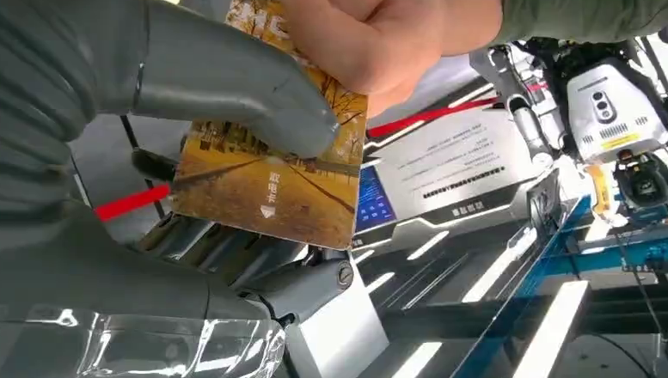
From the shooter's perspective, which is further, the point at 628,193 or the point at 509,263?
the point at 509,263

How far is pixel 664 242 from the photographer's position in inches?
125.88

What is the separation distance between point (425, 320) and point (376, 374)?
0.780m

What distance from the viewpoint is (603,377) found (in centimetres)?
299.8

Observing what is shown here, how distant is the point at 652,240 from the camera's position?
10.736 feet

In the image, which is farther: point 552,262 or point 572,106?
point 552,262

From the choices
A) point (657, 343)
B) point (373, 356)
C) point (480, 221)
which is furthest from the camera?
point (480, 221)

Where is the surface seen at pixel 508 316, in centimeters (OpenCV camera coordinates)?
(138.1, 101.3, 294.3)

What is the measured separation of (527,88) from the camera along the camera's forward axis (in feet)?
5.673

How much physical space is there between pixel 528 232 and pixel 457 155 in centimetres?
270.3

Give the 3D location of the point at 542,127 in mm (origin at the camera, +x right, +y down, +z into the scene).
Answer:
(944, -278, 1699)

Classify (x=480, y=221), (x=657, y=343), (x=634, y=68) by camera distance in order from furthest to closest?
(x=480, y=221) > (x=657, y=343) > (x=634, y=68)

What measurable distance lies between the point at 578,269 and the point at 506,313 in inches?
45.55

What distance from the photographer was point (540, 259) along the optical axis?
3.544m

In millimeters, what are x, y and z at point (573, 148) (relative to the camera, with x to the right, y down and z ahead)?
(1035, -177, 1627)

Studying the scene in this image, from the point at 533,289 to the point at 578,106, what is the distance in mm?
2268

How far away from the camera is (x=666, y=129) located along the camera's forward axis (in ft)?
4.666

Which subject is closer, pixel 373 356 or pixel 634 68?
pixel 634 68

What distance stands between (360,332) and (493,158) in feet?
14.005

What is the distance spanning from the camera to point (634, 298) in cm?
259.5

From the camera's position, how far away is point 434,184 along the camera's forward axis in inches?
267.77

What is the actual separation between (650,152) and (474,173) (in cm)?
512.7

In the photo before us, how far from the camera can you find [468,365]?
7.988 ft
